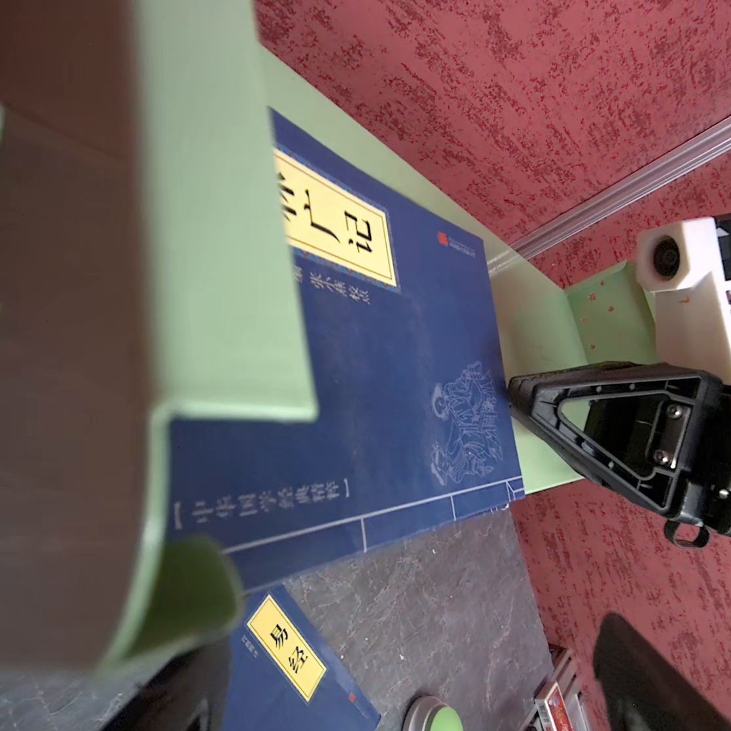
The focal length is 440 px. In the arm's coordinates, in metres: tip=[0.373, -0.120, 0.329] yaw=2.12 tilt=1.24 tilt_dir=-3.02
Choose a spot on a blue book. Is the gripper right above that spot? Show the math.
Blue book: at (403, 462)
Spot straight below the gripper: (11, 674)
Gap right in the picture ≈ 0.023 m
Gap up in the picture ≈ 0.054 m
Picture right, in the arm's axes = (cos(yaw), sin(yaw)) = (cos(2.12), sin(2.12)) = (-0.522, 0.853)
Picture up, in the arm's axes = (-sin(yaw), cos(yaw)) = (-0.853, -0.522)
Move = gap right × picture right + gap up × picture up = 0.023 × (-0.522, 0.853) + 0.054 × (-0.853, -0.522) = (-0.058, -0.009) m
Target = tip + move = (0.373, -0.120) + (-0.058, -0.009) = (0.315, -0.129) m
Length of the move = √((-0.058)² + (-0.009)²) = 0.059 m
Lined up (within 0.02 m)? 0.059 ≥ 0.02, so no
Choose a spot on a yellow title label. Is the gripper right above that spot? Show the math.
Yellow title label: at (272, 628)
Spot straight below the gripper: (11, 674)
Gap right in the picture ≈ 0.172 m
Gap up in the picture ≈ 0.036 m
Picture right, in the arm's axes = (cos(yaw), sin(yaw)) = (cos(2.12), sin(2.12)) = (-0.522, 0.853)
Picture up, in the arm's axes = (-sin(yaw), cos(yaw)) = (-0.853, -0.522)
Move = gap right × picture right + gap up × picture up = 0.172 × (-0.522, 0.853) + 0.036 × (-0.853, -0.522) = (-0.120, 0.128) m
Target = tip + move = (0.373, -0.120) + (-0.120, 0.128) = (0.253, 0.008) m
Length of the move = √((-0.120)² + 0.128²) = 0.175 m
Lined up (within 0.02 m)? 0.175 ≥ 0.02, so no
